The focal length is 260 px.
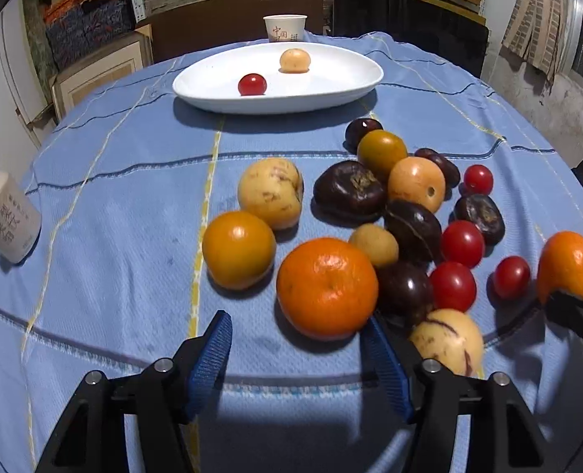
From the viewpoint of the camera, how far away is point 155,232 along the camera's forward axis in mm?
160

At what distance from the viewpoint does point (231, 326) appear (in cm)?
12.0

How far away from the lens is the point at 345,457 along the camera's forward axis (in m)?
0.083

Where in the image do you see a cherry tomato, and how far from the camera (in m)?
[252,85], 0.232 m

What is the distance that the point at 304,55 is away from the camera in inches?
11.34

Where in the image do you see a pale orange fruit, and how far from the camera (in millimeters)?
[295,60], 288 millimeters

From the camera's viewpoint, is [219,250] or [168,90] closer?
[219,250]

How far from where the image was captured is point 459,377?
2.52 inches

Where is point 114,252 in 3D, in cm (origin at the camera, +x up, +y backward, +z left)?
(-0.9, -15.0, 12.7)

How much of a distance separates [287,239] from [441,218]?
4.48 inches

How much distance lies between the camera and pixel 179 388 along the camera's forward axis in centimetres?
6.4

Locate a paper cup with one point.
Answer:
(285, 27)

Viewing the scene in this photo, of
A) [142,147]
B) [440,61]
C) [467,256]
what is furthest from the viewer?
[440,61]

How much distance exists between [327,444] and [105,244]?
192mm

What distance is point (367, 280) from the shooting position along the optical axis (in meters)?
0.103

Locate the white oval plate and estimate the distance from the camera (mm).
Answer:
(280, 103), 200 mm

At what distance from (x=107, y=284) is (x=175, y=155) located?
0.422 feet

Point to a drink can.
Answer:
(6, 224)

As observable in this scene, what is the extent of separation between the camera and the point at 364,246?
0.125m

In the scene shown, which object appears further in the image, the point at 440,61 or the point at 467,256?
the point at 440,61

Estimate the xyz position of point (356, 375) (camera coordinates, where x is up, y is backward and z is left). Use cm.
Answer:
(-6.7, -10.8, -3.2)

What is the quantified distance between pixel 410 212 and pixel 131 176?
22.6 centimetres
